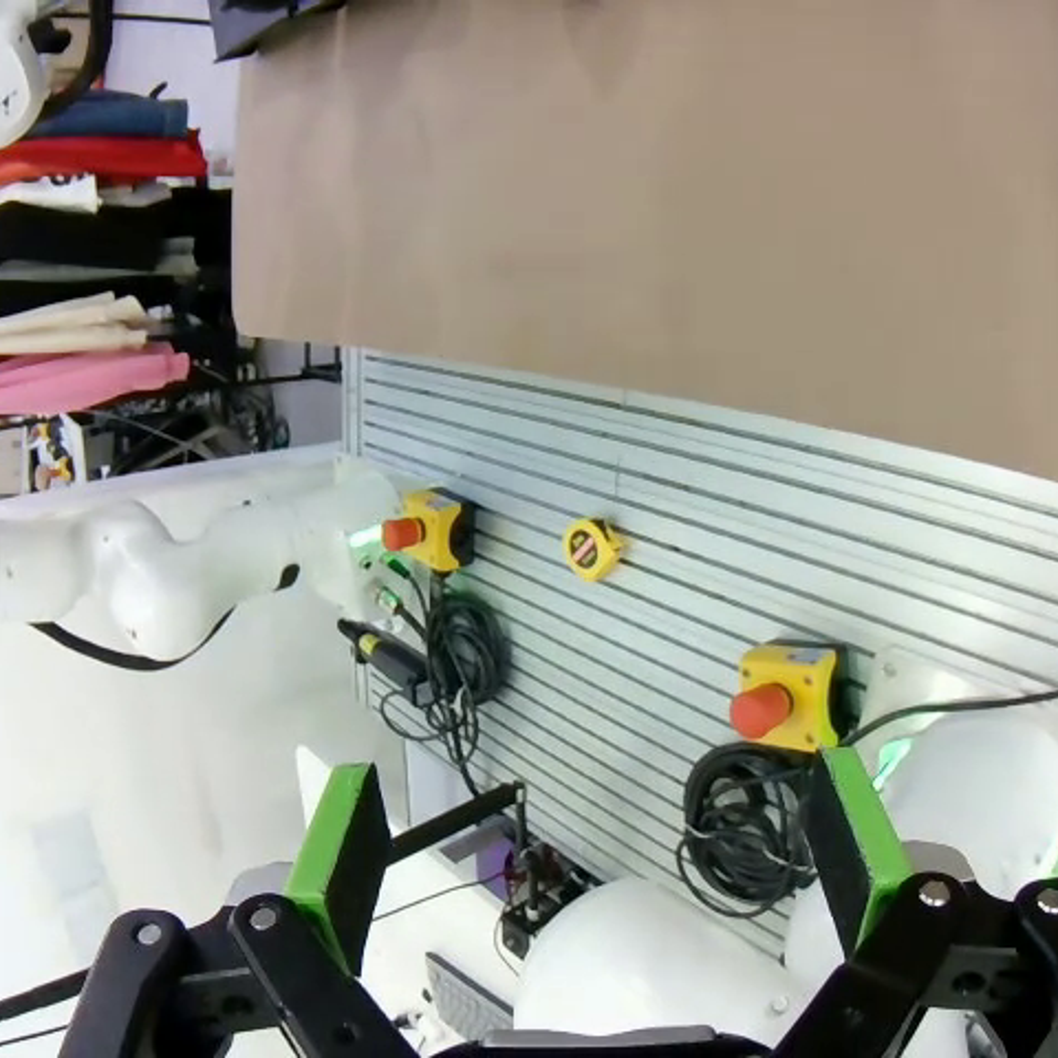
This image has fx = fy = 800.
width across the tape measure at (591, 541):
62 mm
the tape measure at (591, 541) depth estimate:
785 mm
